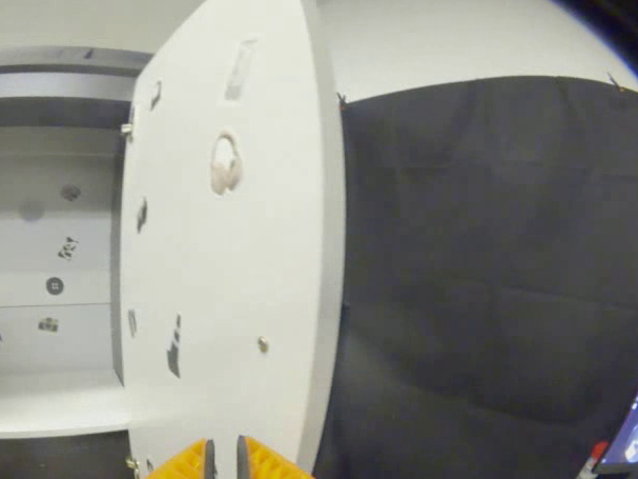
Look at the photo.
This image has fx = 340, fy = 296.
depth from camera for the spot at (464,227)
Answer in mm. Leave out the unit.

873

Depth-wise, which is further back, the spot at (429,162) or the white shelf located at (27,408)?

spot at (429,162)

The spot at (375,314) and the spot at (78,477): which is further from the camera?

spot at (375,314)

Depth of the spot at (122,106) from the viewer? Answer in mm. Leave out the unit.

491

